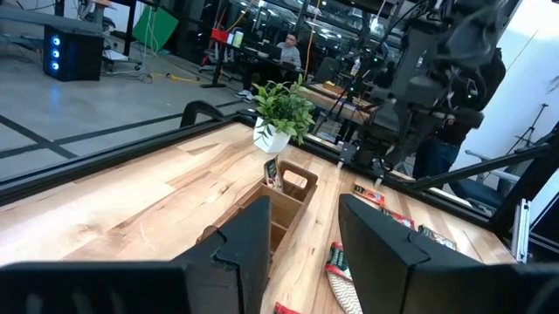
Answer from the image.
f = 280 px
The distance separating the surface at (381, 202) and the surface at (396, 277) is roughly 0.60 m.
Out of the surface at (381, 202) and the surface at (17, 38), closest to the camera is the surface at (381, 202).
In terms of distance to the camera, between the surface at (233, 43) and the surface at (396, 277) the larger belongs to the surface at (233, 43).
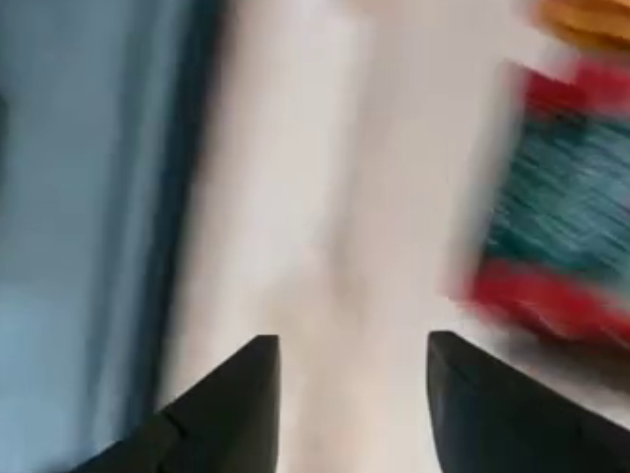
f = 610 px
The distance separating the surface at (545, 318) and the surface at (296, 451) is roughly 0.16 m.
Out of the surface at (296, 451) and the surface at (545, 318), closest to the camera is the surface at (545, 318).
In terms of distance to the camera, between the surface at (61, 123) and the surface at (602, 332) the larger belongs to the surface at (61, 123).
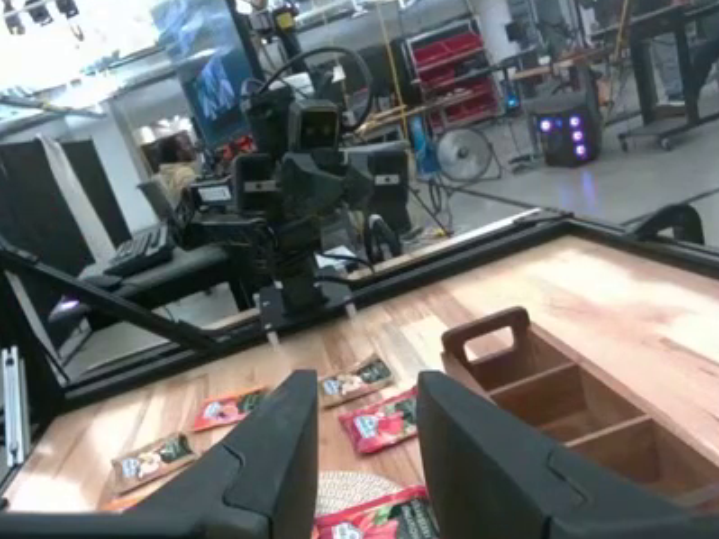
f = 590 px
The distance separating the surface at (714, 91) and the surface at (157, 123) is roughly 3.93 m.
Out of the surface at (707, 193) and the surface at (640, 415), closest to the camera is the surface at (640, 415).
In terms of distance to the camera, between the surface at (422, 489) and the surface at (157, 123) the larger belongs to the surface at (157, 123).
